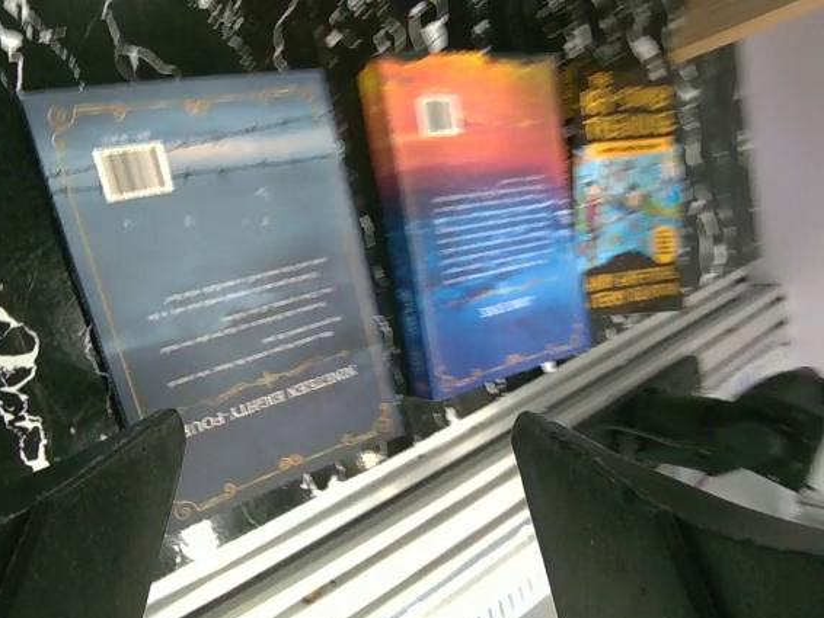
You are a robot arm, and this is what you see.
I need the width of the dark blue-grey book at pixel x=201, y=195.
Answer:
14.6 cm
